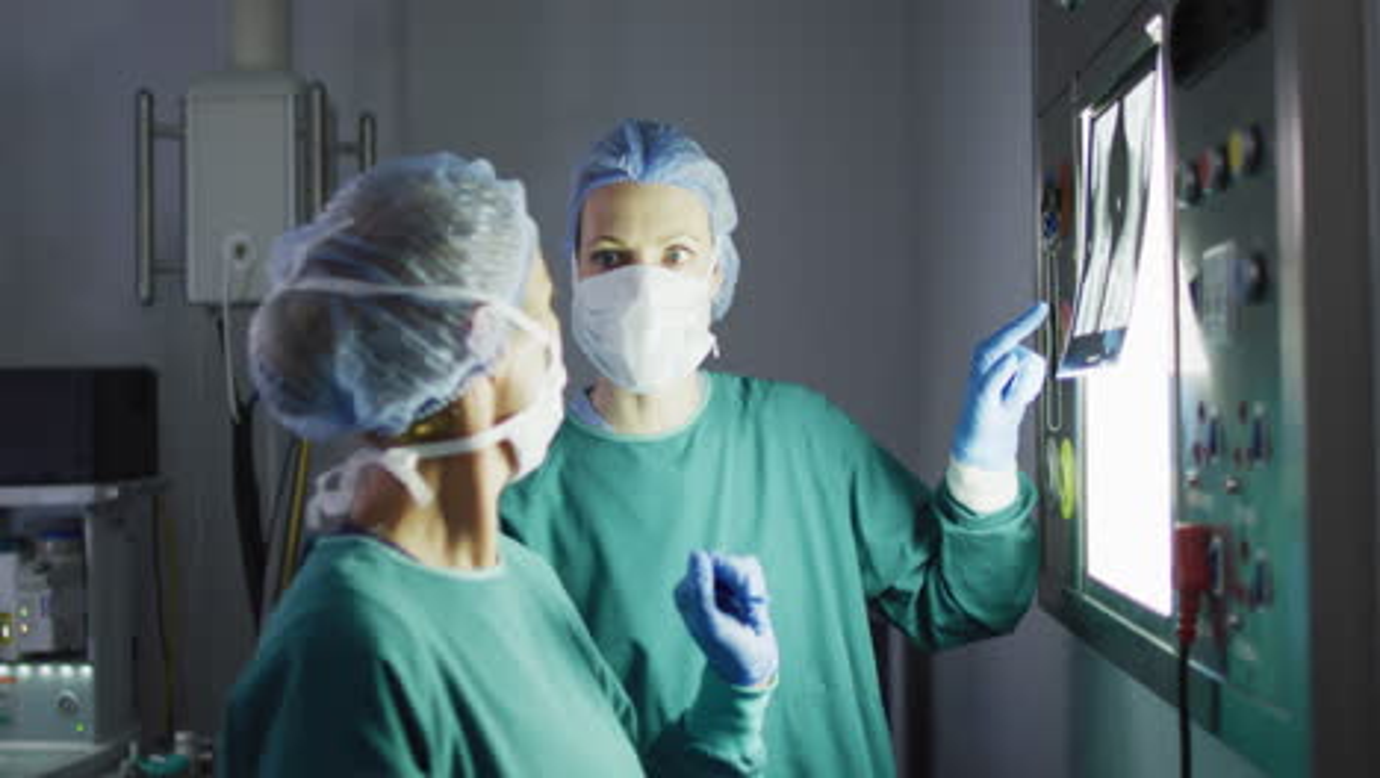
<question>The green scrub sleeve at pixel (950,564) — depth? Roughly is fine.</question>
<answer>90 inches.</answer>
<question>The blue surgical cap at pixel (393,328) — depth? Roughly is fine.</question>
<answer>68 inches.</answer>
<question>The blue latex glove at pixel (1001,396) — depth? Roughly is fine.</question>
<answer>87 inches.</answer>
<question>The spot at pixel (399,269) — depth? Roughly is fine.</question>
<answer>68 inches.</answer>
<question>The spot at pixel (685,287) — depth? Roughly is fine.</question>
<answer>91 inches.</answer>
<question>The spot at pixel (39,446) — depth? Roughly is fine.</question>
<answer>120 inches.</answer>
